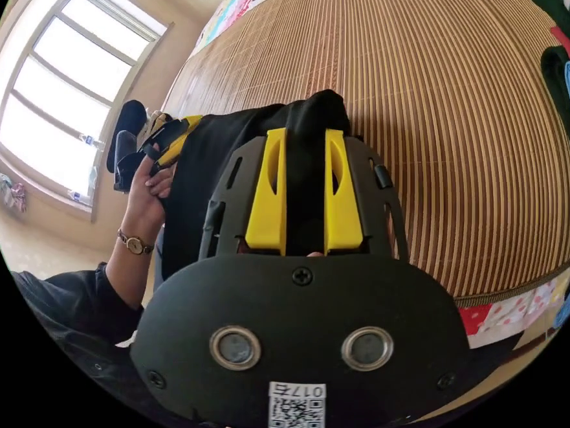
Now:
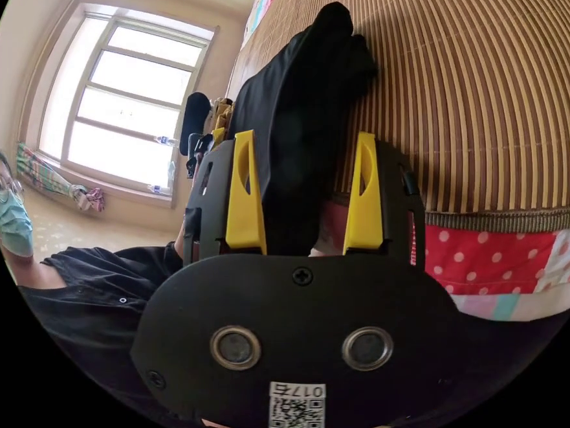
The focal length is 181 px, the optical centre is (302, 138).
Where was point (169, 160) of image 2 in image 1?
[92, 165]
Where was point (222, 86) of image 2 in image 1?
[161, 90]
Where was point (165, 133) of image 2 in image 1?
[91, 132]
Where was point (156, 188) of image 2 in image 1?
[76, 196]
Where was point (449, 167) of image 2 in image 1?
[429, 268]
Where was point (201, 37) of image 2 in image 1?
[153, 30]
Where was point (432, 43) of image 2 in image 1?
[431, 157]
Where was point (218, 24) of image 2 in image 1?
[173, 21]
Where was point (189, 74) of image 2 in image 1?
[129, 67]
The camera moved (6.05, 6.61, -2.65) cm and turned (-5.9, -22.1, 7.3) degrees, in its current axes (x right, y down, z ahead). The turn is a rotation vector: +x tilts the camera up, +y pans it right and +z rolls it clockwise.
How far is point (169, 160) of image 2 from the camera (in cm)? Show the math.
In image 1: (92, 165)
Lens distortion: too large to triangulate
Depth by eye ≈ 139.5 cm
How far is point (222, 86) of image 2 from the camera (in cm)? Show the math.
In image 1: (161, 90)
Lens distortion: too large to triangulate
Depth by eye ≈ 155.6 cm
